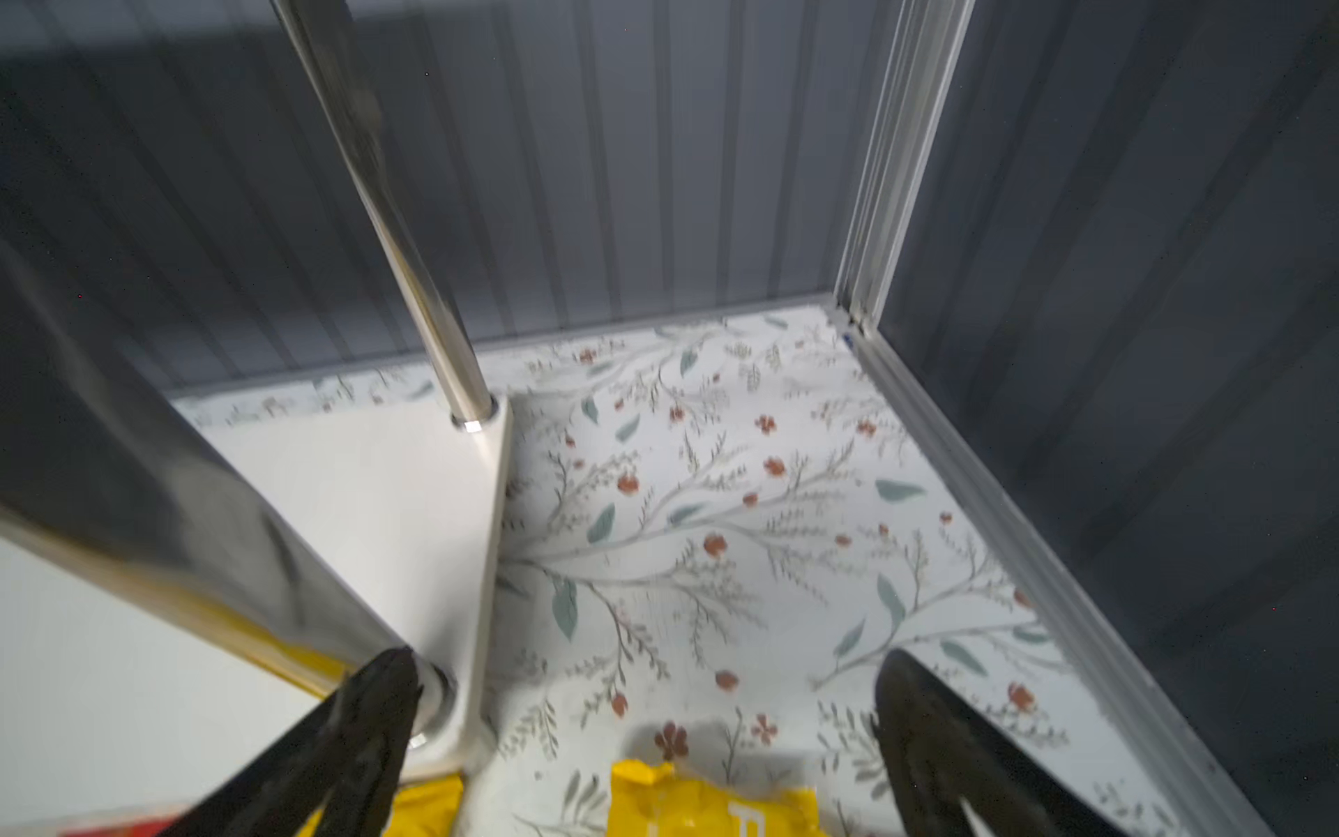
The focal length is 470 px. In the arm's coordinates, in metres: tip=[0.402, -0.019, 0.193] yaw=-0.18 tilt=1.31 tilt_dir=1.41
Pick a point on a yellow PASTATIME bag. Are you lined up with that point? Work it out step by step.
Yellow PASTATIME bag: pixel (662, 806)
Going straight down, the gripper lands at: (664, 824)
Gap right in the picture ≈ 0.000 m
Gap up in the picture ≈ 0.005 m
Picture right, in the arm's axes = (cos(yaw), sin(yaw)) = (cos(-0.18), sin(-0.18)) = (0.984, -0.179)
Picture up, in the arm's axes = (-sin(yaw), cos(yaw)) = (0.179, 0.984)
Move = gap right * picture right + gap up * picture up = 0.000 * (0.984, -0.179) + 0.005 * (0.179, 0.984) = (0.001, 0.005) m
Target = tip + move = (0.402, -0.019) + (0.001, 0.005) = (0.403, -0.014) m
Distance to move = sqrt(0.001^2 + 0.005^2) = 0.005 m
Lined up (within 0.02 m)? 0.005 < 0.02, so yes
